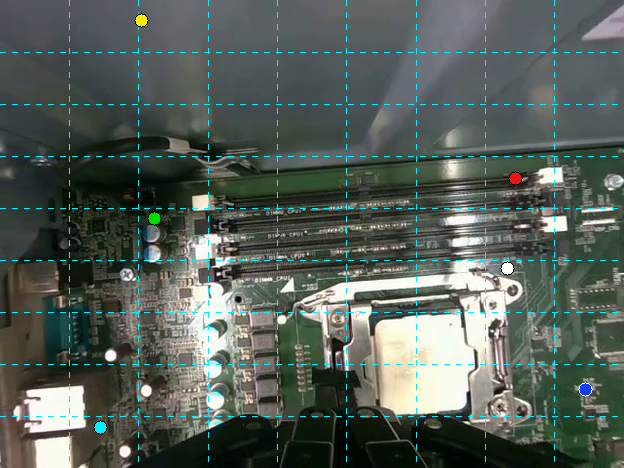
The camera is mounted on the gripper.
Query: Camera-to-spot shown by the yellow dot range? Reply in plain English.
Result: The depth is 2.7 inches.
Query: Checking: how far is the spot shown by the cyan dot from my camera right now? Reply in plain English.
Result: Roughly 6.8 inches from the viewpoint.
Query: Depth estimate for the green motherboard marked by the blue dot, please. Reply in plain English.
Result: 7.1 inches from the camera.
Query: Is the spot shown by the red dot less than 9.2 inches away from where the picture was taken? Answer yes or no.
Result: yes
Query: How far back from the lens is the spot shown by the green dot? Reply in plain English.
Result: It's about 7.1 inches away.
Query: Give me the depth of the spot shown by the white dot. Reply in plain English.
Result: 7.1 inches or so.
